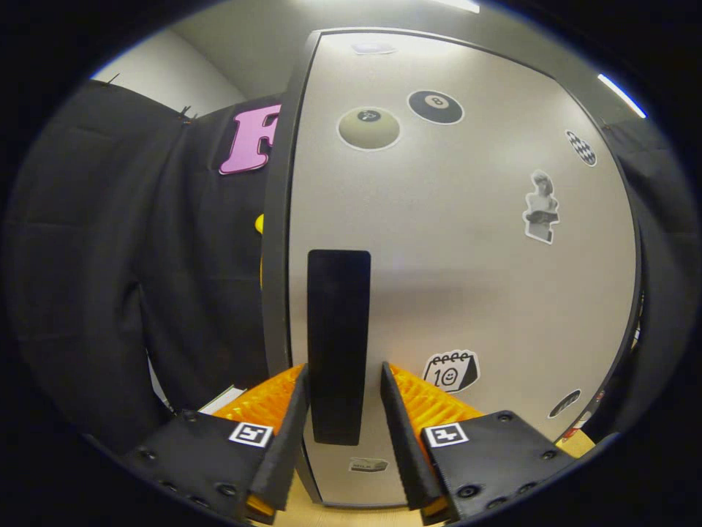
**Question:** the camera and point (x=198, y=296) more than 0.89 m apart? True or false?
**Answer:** false

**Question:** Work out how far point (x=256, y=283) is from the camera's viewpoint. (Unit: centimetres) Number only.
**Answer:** 59.3

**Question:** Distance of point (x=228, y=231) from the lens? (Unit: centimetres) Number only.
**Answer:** 61.6

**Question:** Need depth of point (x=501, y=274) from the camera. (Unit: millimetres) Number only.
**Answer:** 131

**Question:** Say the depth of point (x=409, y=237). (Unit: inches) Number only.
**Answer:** 5.2

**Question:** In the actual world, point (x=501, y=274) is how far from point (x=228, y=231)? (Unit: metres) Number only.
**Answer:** 0.667

